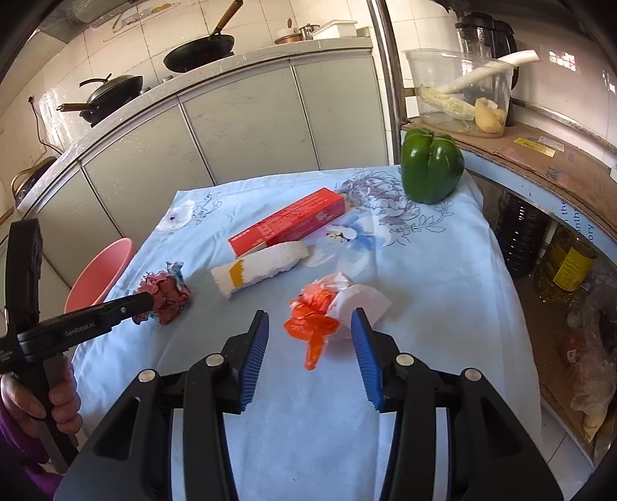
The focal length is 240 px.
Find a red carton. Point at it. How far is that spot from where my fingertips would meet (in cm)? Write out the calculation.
Where the fingertips would meet: at (311, 319), depth: about 12.9 cm
Red carton: at (307, 214), depth: about 25.4 cm
Ahead = object depth - fingertip depth = 25.4 - 12.9 = 12.5 cm
Right of the fingertips: about -0.3 cm
Down from the fingertips: about -7.9 cm
Total distance = sqrt(ahead^2 + right^2 + down^2) = sqrt(12.5^2 + (-0.3)^2 + (-7.9)^2) = 14.8 cm
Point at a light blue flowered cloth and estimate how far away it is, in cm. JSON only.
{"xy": [309, 439], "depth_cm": 11.7}
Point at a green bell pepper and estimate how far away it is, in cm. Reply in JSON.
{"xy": [431, 160], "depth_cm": 21.0}
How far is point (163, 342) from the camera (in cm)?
19.6
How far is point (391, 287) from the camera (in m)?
0.19
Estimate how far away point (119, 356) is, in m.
0.19
